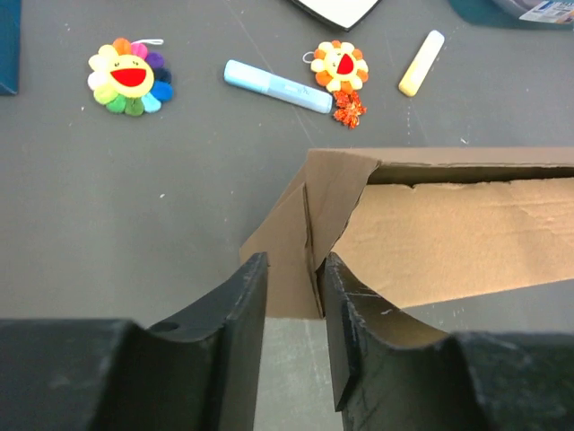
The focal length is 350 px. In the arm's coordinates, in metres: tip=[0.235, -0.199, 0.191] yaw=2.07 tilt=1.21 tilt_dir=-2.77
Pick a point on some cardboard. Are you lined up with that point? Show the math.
Cardboard: at (308, 220)
Spot straight below the gripper: (231, 296)
Offset right in the image ≈ 0.007 m
Offset up in the image ≈ 0.019 m
Image right, in the arm's axes = (cos(yaw), sin(yaw)) = (cos(2.07), sin(2.07)) = (-0.479, 0.878)
Image up, in the arm's axes = (-sin(yaw), cos(yaw)) = (-0.878, -0.479)
Move = offset right · image right + offset up · image up = 0.007 · (-0.479, 0.878) + 0.019 · (-0.878, -0.479) = (-0.020, -0.003) m
Goal = tip + move = (0.235, -0.199) + (-0.020, -0.003) = (0.215, -0.202) m
Length of the move = √((-0.020)² + (-0.003)²) = 0.02022 m
Lined up (within 0.02 m)? 0.02022 ≥ 0.02, so no
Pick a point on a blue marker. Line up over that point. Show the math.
Blue marker: at (242, 75)
Spot straight below the gripper: (231, 296)
Offset right in the image ≈ -0.005 m, ignoring height (the point only appears right of the landing spot because of the viewpoint)
Offset up in the image ≈ 0.216 m
Image right, in the arm's axes = (cos(yaw), sin(yaw)) = (cos(2.07), sin(2.07)) = (-0.479, 0.878)
Image up, in the arm's axes = (-sin(yaw), cos(yaw)) = (-0.878, -0.479)
Move = offset right · image right + offset up · image up = -0.005 · (-0.479, 0.878) + 0.216 · (-0.878, -0.479) = (-0.187, -0.108) m
Goal = tip + move = (0.235, -0.199) + (-0.187, -0.108) = (0.048, -0.307) m
Length of the move = √((-0.187)² + (-0.108)²) = 0.216 m
Lined up to begin with (within 0.02 m)? 0.216 ≥ 0.02, so no
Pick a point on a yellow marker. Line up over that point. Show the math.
Yellow marker: at (417, 71)
Spot straight below the gripper: (231, 296)
Offset right in the image ≈ 0.213 m
Offset up in the image ≈ 0.279 m
Image right, in the arm's axes = (cos(yaw), sin(yaw)) = (cos(2.07), sin(2.07)) = (-0.479, 0.878)
Image up, in the arm's axes = (-sin(yaw), cos(yaw)) = (-0.878, -0.479)
Move = offset right · image right + offset up · image up = 0.213 · (-0.479, 0.878) + 0.279 · (-0.878, -0.479) = (-0.347, 0.053) m
Goal = tip + move = (0.235, -0.199) + (-0.347, 0.053) = (-0.112, -0.146) m
Length of the move = √((-0.347)² + 0.053²) = 0.351 m
Lined up to begin with (within 0.02 m)? 0.351 ≥ 0.02, so no
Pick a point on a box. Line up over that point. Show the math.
Box: at (455, 224)
Spot straight below the gripper: (231, 296)
Offset right in the image ≈ 0.087 m
Offset up in the image ≈ 0.024 m
Image right, in the arm's axes = (cos(yaw), sin(yaw)) = (cos(2.07), sin(2.07)) = (-0.479, 0.878)
Image up, in the arm's axes = (-sin(yaw), cos(yaw)) = (-0.878, -0.479)
Move = offset right · image right + offset up · image up = 0.087 · (-0.479, 0.878) + 0.024 · (-0.878, -0.479) = (-0.063, 0.065) m
Goal = tip + move = (0.235, -0.199) + (-0.063, 0.065) = (0.172, -0.134) m
Length of the move = √((-0.063)² + 0.065²) = 0.091 m
Lined up to begin with (within 0.02 m)? 0.091 ≥ 0.02, so no
